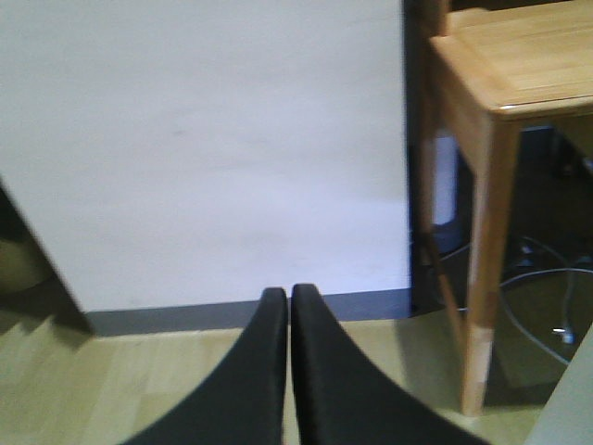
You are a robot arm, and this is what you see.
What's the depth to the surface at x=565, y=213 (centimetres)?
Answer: 149.2 cm
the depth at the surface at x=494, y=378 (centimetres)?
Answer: 108.0 cm
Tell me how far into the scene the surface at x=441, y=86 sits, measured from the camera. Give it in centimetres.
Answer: 81.2 cm
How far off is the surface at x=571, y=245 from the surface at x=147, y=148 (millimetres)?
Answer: 1227 mm
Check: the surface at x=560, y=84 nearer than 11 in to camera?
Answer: no
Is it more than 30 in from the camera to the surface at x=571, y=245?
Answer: yes
